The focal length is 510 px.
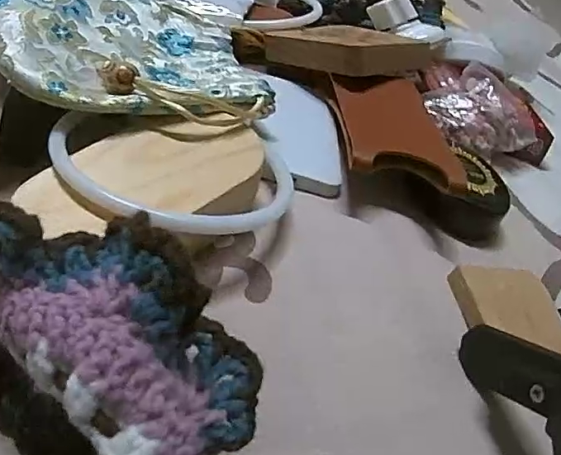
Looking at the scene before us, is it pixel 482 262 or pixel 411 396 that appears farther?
pixel 482 262

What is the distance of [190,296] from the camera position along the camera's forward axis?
9.2 centimetres

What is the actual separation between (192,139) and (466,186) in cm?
9.8

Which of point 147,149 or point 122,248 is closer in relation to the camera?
point 122,248

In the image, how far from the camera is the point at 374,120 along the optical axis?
210 millimetres

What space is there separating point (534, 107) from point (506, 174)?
134 millimetres

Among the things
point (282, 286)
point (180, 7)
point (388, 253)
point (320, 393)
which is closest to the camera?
point (320, 393)

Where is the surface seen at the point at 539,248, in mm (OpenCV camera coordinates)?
(126, 3, 223)

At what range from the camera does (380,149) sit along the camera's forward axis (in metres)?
0.187

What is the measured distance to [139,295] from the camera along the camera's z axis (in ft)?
0.286

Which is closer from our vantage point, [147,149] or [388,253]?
[147,149]

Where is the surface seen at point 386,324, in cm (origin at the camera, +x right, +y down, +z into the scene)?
(3.4, 2.9, 15.8)

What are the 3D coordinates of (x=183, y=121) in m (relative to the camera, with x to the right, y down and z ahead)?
(-0.031, -0.036, 0.168)

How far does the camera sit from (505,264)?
0.671 feet

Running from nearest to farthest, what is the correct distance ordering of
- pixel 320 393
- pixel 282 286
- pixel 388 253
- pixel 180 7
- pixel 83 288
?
pixel 83 288 < pixel 320 393 < pixel 282 286 < pixel 388 253 < pixel 180 7

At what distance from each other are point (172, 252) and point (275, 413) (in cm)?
5.9

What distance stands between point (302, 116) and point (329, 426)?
5.41 inches

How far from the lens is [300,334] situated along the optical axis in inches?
5.77

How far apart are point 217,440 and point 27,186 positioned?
0.305 ft

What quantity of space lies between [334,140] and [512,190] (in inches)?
4.15

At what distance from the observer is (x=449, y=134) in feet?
0.790

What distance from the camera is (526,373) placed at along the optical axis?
0.133 m

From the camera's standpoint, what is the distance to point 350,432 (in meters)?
0.129
